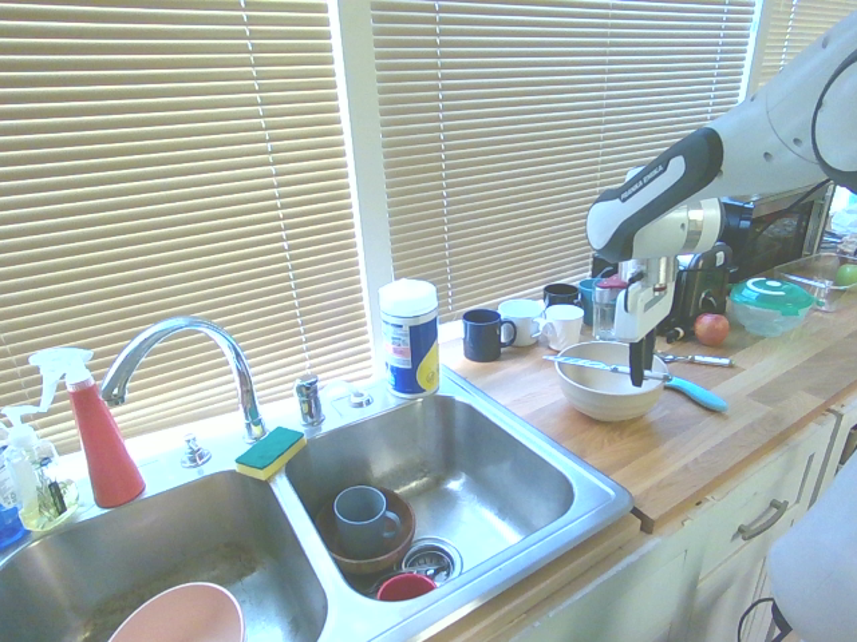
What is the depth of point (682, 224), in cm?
69.2
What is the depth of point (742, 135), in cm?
51.2
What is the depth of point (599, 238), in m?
0.712
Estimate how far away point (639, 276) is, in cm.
80.9
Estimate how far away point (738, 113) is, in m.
0.520
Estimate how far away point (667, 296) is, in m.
0.899
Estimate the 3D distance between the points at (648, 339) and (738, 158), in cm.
42.4
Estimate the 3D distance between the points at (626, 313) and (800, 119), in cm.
37.0
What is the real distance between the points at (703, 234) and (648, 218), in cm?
12.3
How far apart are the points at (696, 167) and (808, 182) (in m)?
0.099
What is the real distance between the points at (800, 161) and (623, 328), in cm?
34.8
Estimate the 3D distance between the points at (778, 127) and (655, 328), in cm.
45.9
